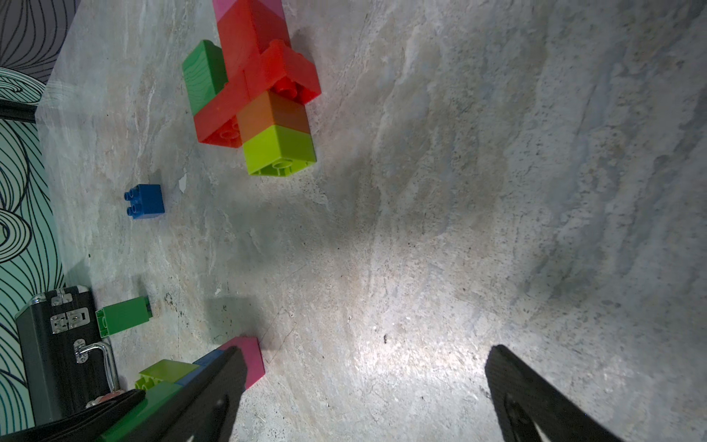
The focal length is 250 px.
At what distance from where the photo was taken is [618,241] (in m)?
0.102

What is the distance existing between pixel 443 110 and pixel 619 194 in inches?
3.20

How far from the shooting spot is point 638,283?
100 mm

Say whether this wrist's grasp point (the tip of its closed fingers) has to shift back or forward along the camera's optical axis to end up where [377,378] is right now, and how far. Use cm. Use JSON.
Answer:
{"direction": "forward", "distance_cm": 6.6}

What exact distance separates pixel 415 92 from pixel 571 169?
0.081m

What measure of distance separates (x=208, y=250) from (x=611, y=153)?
29.7cm

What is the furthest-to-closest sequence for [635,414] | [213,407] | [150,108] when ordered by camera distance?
[150,108]
[635,414]
[213,407]

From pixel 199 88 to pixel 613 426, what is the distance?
11.62 inches

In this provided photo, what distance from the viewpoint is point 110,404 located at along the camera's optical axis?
0.153 meters

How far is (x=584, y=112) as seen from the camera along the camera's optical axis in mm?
104

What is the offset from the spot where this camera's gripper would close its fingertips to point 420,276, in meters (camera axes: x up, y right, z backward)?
(0.020, 0.034, -0.047)

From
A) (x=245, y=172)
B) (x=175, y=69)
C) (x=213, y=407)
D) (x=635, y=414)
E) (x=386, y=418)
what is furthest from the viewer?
(x=175, y=69)

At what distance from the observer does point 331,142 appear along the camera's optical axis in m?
0.166

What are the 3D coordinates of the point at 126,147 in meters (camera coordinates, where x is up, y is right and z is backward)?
(0.087, -0.308, -0.325)

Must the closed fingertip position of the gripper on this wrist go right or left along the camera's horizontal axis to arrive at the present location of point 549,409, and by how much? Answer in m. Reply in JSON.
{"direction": "right", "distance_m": 0.049}

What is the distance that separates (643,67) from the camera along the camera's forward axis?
95 mm

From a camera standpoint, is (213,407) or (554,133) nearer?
(213,407)

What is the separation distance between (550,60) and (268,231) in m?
0.197

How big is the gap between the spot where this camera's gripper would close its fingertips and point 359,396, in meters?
0.096

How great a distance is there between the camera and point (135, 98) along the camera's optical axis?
0.303 meters

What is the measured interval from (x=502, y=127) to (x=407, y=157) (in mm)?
48

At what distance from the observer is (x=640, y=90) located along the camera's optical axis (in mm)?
96

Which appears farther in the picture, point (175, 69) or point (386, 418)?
point (175, 69)

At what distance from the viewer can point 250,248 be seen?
0.701 ft

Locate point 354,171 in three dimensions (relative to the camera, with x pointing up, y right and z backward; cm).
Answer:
(2.8, -0.4, -15.9)

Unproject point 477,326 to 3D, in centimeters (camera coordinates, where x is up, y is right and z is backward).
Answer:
(-5.3, 6.1, -13.0)

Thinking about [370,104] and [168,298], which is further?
[168,298]
